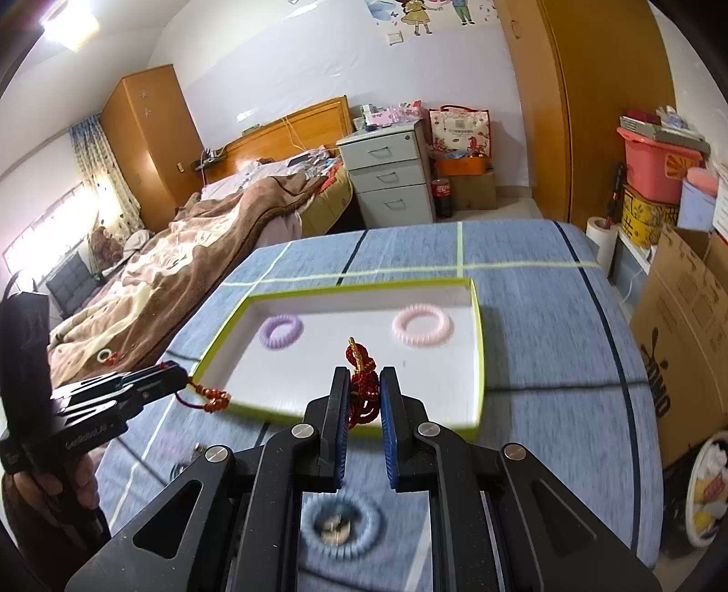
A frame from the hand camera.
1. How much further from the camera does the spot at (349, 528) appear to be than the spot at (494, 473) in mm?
83 mm
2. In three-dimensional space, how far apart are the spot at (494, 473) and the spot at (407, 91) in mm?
1820 mm
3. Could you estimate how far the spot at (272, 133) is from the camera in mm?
1635 mm
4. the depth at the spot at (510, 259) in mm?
303 mm
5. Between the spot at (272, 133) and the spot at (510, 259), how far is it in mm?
1941 mm
